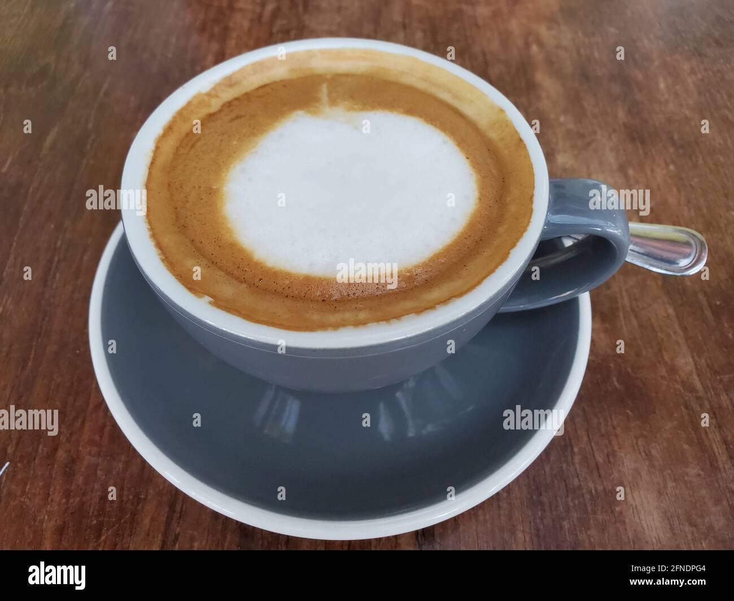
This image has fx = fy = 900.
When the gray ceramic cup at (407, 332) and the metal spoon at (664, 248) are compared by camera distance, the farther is the metal spoon.
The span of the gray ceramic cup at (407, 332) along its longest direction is 124 mm.
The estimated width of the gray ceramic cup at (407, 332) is 88 mm.
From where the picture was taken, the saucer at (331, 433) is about 249 mm away.
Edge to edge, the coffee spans 107 mm.
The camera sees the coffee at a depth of 250 mm.
